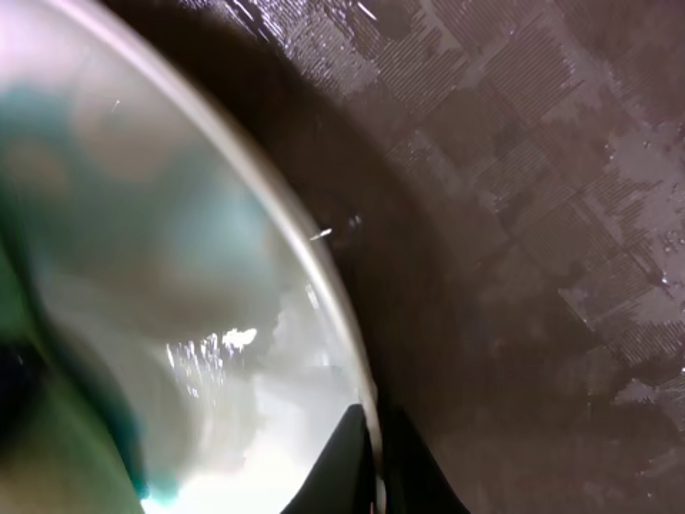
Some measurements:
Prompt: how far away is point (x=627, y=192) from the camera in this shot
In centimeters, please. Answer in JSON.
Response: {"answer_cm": 7.0}

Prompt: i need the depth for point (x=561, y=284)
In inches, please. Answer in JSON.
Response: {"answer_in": 3.1}

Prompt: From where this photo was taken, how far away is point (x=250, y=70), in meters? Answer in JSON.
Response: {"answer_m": 0.084}

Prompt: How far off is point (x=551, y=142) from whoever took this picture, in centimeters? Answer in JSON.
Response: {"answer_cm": 7.1}

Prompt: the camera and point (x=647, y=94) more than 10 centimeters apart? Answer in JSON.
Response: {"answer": false}

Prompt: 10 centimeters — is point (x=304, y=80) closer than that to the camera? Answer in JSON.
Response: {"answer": true}

